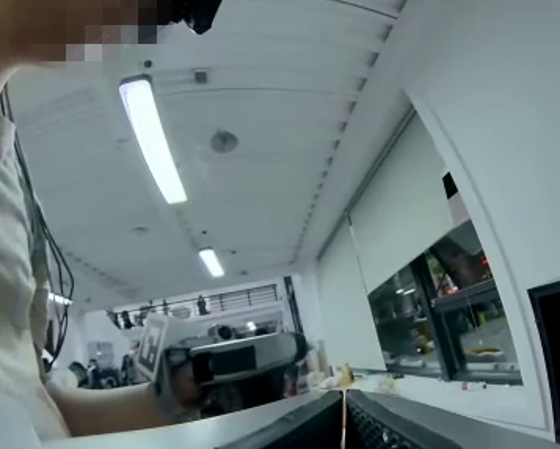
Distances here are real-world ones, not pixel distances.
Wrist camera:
dist the point at <499, 335> to the point at <433, 240>: 2.9 ft
lens-to-point at <433, 240> distance: 5.2 ft
depth of the point at <424, 390>: 4.5 ft
